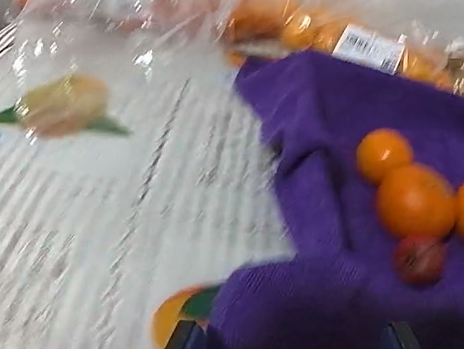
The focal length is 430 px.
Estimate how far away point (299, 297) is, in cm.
12.9
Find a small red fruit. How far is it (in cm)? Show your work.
Pixel: (419, 258)
Edges: (393, 257), (444, 264)
Size in pixels = sqrt((444 - 393)**2 + (264 - 257)**2) = 51 px
Real size ~ 2.3 cm
Distance = focal length * real size / size in pixels = 430 * 2.3 / 51 = 19.4 cm
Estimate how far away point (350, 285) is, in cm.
13.3
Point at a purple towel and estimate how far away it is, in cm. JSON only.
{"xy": [297, 325], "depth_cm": 12.8}
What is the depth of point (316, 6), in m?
0.365
